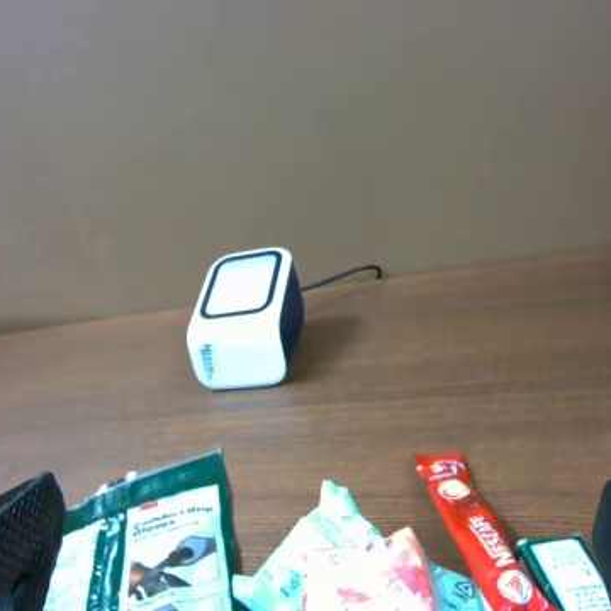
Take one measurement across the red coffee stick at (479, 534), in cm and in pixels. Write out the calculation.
Physical span ≈ 2.2 cm
Opposite edges: (460, 547), (498, 524)
Span in the image = √((498 - 460)² + (547 - 524)²) = 44 px
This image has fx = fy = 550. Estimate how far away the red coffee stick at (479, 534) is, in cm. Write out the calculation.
Distance = focal length · physical span / span in the image = 550 · 2.2 / 44 = 27.5 cm
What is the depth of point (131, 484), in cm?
40.3
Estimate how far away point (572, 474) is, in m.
0.321
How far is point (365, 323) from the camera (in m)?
0.549
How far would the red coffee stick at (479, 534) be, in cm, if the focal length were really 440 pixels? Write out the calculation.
Distance = focal length · physical span / span in the image = 440 · 2.2 / 44 = 22.0 cm
